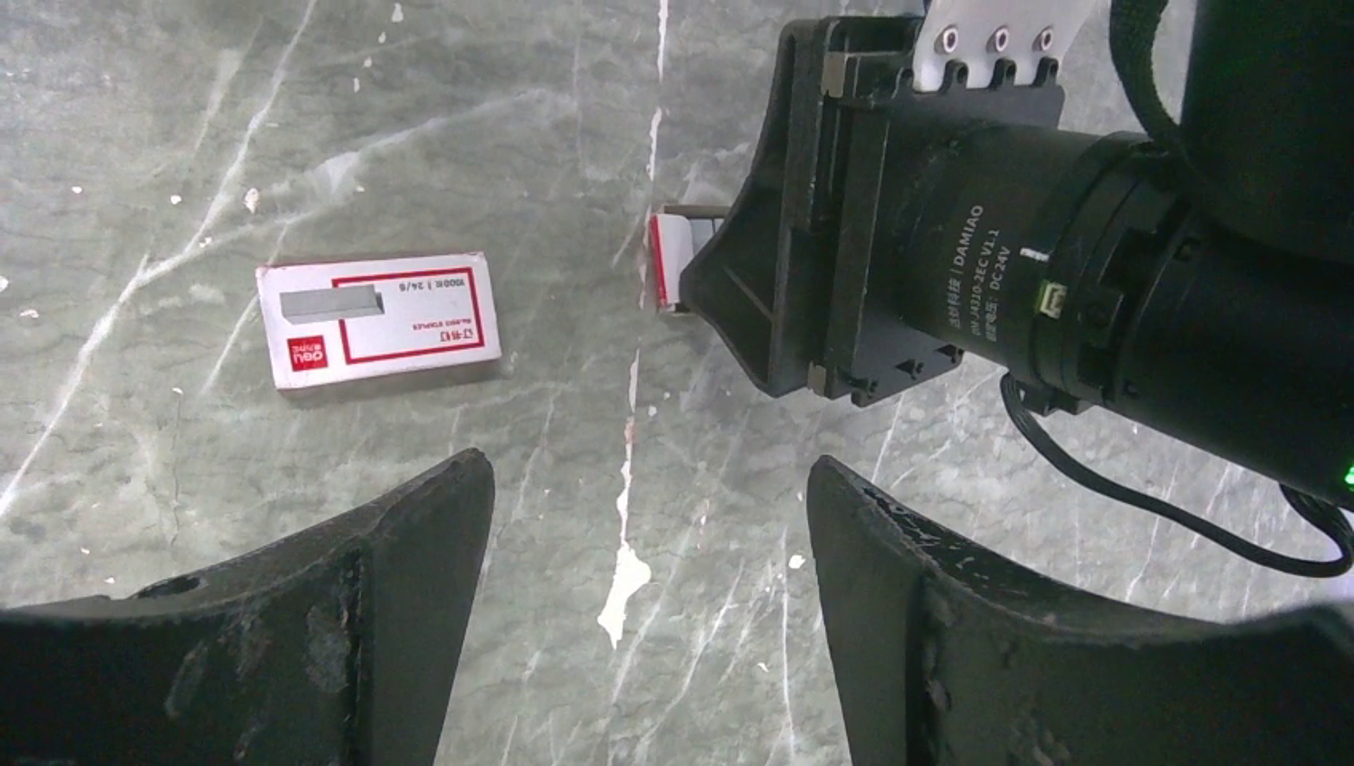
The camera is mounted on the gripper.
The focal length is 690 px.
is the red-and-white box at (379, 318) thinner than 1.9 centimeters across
No.

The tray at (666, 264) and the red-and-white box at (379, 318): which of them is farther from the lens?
The tray.

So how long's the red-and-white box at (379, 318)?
Roughly 6.8 centimeters.

